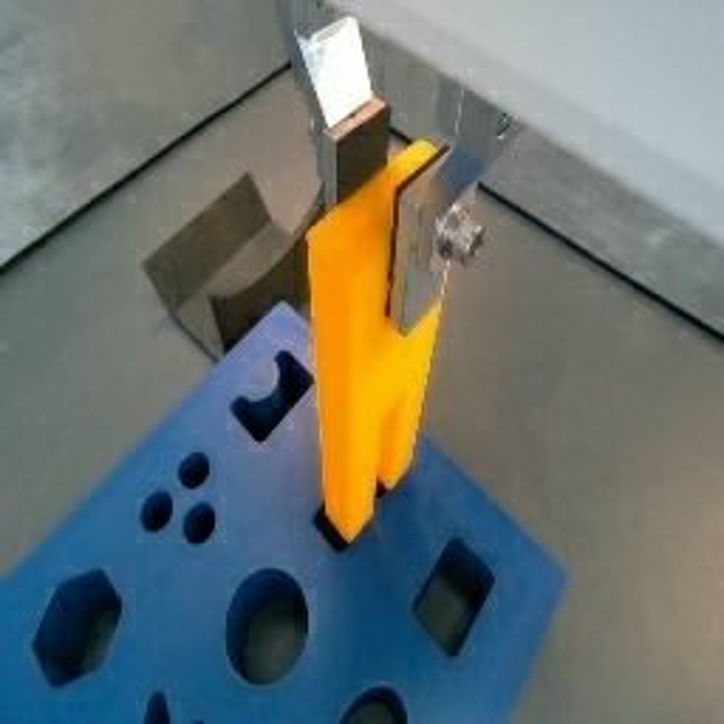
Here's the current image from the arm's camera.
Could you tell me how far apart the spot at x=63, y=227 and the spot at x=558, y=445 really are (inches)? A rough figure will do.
About 19 inches

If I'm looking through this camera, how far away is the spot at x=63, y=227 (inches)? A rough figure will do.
About 17 inches

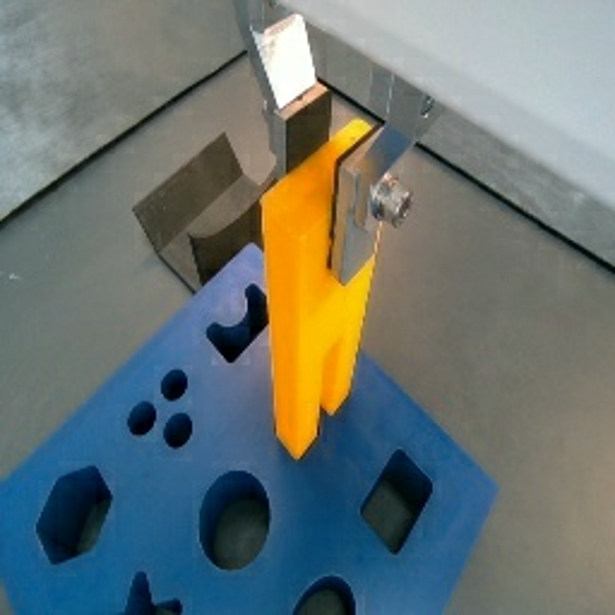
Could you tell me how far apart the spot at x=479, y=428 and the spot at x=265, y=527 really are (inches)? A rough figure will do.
About 7 inches

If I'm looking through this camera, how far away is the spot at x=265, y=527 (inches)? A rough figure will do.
About 10 inches

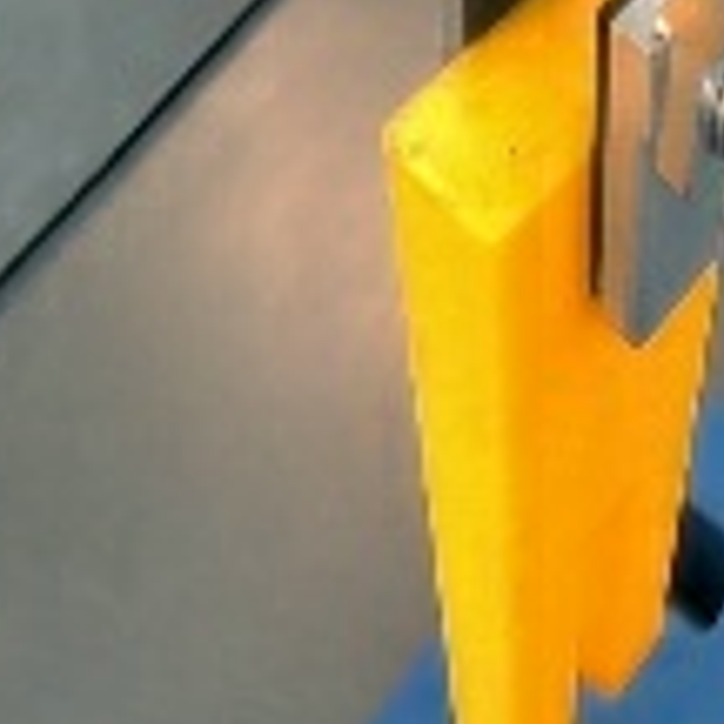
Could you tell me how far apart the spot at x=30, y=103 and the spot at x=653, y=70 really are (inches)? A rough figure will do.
About 17 inches

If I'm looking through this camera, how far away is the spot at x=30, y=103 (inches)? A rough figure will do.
About 19 inches

